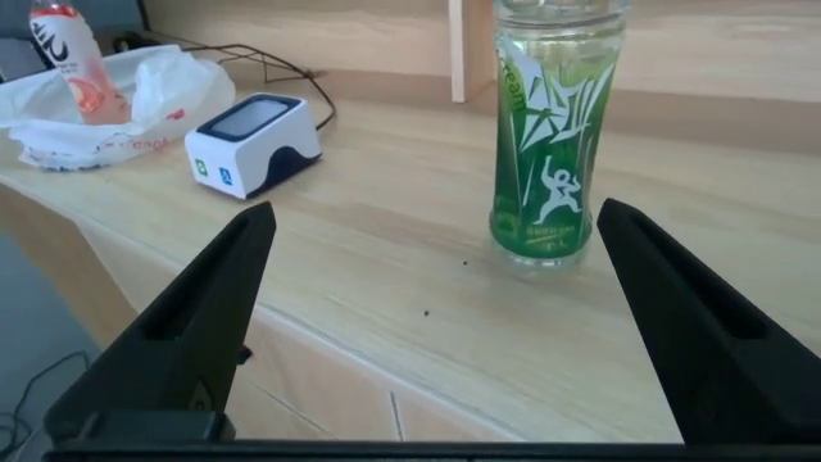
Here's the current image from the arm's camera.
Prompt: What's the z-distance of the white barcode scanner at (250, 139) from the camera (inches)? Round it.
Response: 15

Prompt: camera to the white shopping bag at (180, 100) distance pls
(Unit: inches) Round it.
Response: 21

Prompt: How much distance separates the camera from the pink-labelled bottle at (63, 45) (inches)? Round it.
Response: 22

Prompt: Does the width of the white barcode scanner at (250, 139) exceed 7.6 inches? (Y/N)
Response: N

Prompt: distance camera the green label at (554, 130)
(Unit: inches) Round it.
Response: 9

